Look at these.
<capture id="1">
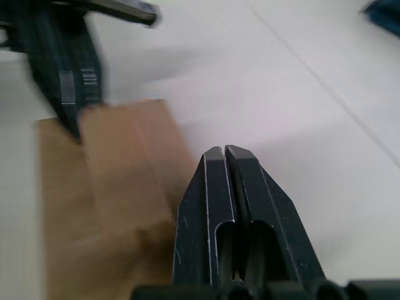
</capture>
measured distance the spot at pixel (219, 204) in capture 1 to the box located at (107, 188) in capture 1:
5 centimetres.
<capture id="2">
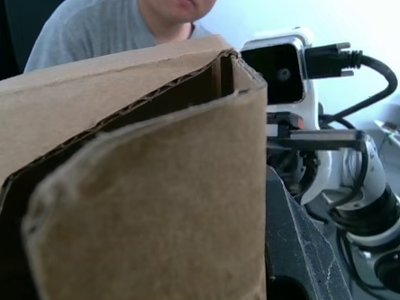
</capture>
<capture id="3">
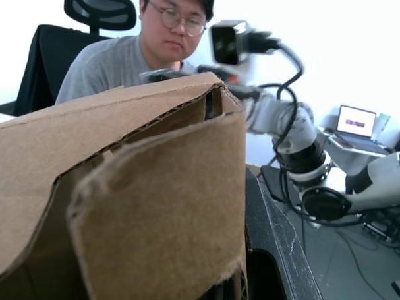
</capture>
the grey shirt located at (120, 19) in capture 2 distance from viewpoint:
78 centimetres.
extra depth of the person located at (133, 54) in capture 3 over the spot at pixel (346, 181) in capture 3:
38 centimetres.
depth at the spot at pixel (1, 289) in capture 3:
6 centimetres.
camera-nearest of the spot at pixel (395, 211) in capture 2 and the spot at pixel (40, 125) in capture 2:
The spot at pixel (40, 125) in capture 2.
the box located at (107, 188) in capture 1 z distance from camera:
9 centimetres.
